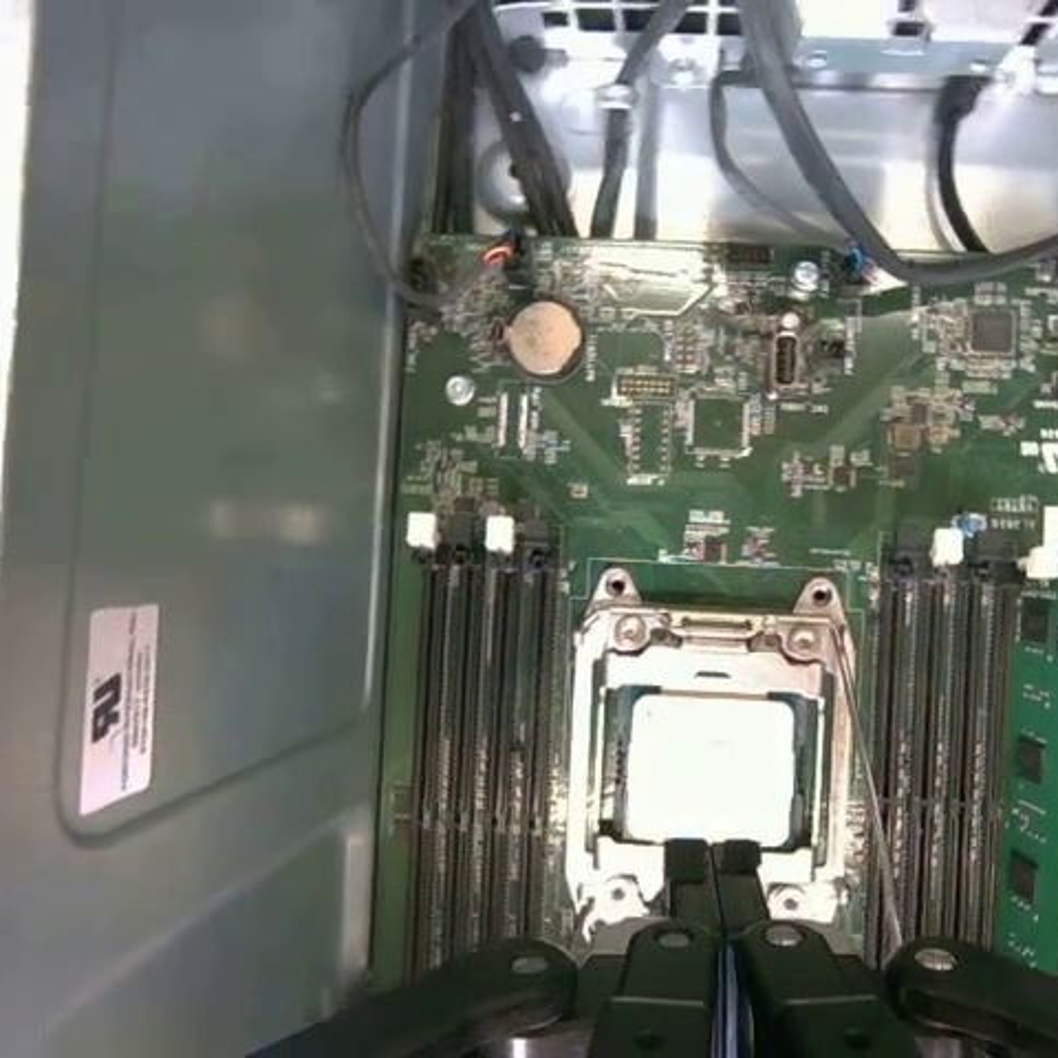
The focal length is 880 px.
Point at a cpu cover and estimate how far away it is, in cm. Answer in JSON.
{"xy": [704, 638], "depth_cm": 23.3}
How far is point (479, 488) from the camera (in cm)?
24.2
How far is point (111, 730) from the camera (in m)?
0.131
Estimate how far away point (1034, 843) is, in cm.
21.3
